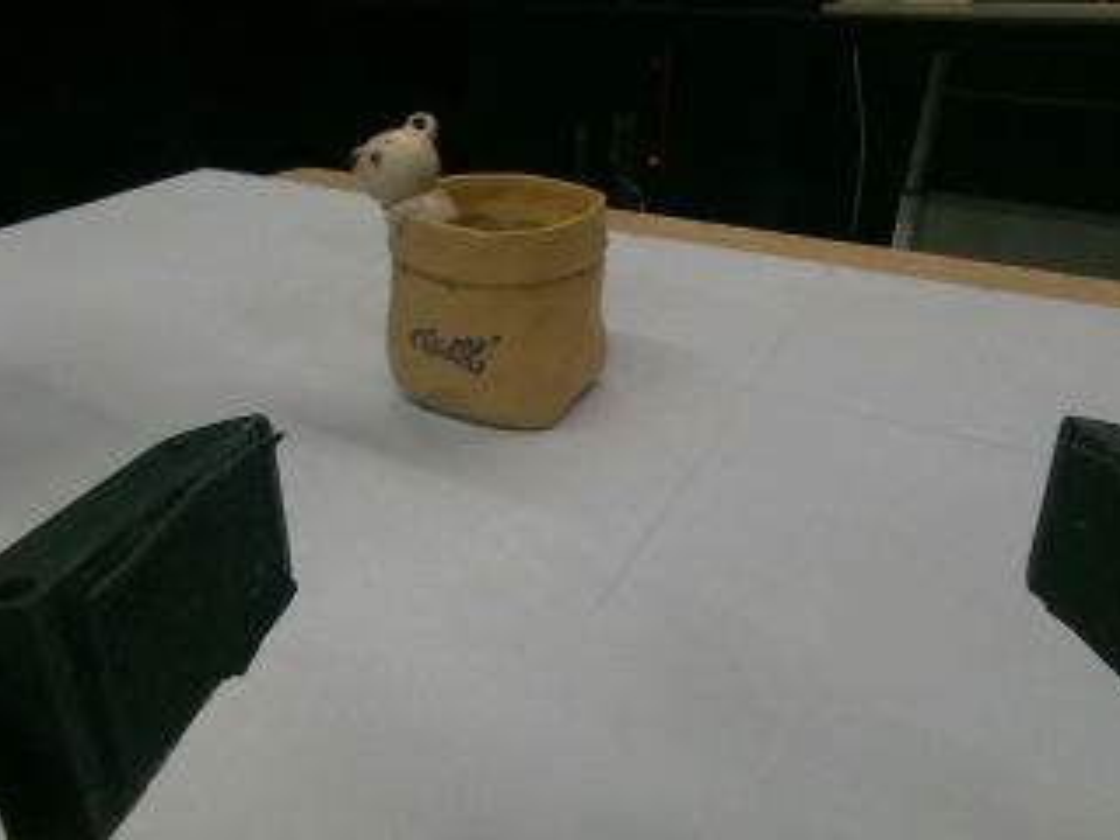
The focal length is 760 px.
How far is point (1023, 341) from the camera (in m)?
0.345
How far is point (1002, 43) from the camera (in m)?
0.924
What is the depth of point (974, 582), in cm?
21.4
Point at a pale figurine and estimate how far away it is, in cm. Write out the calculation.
Location: (397, 162)
Edges: (390, 130), (408, 215)
Apparent span = √((408 − 390)² + (215 − 130)²) = 87 px
True span ≈ 2.8 cm
Depth = focal length × true span ÷ apparent span = 760 × 2.8 ÷ 87 = 24.5 cm
